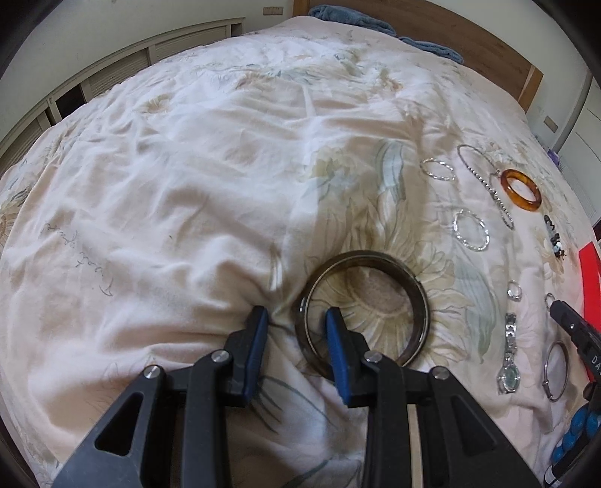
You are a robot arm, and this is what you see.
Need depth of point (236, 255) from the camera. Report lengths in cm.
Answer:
Around 9.9 cm
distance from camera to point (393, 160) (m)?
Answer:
Around 0.156 m
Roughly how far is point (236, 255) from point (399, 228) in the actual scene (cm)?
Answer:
Around 9.8 cm
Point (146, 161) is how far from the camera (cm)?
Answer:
Around 14.4 cm
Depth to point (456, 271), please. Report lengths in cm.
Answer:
Around 13.1 cm
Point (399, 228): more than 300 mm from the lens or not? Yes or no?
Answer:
No
